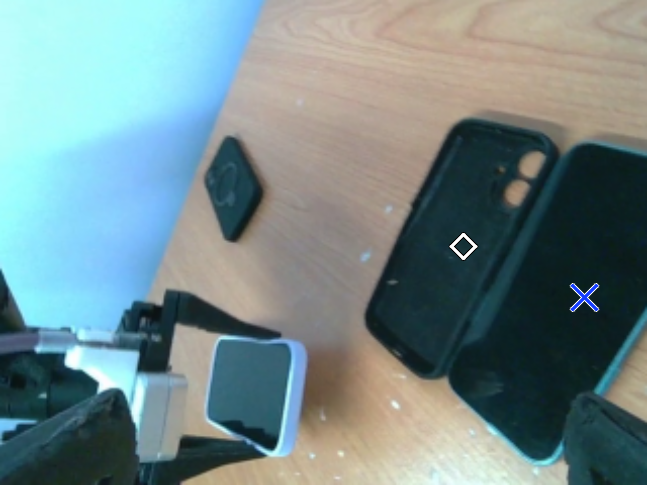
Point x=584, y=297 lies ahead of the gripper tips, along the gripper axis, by 4.1 inches.
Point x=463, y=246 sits 10.5 inches from the camera.
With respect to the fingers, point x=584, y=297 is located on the right.
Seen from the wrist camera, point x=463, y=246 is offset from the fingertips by 2.7 inches to the right.
